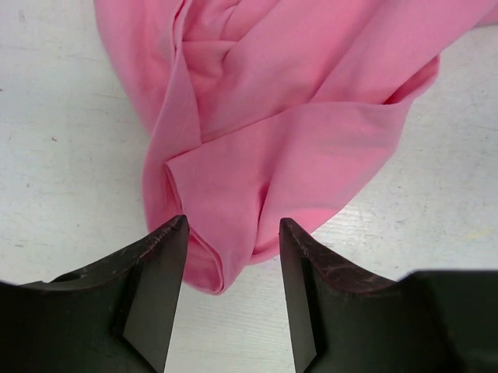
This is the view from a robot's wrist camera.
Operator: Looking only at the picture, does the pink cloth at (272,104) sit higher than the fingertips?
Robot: yes
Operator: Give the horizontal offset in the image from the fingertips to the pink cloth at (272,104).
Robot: right: 1.0 inches
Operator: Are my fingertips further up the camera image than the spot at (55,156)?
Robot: no
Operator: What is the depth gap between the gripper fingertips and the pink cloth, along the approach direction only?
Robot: 3.6 inches
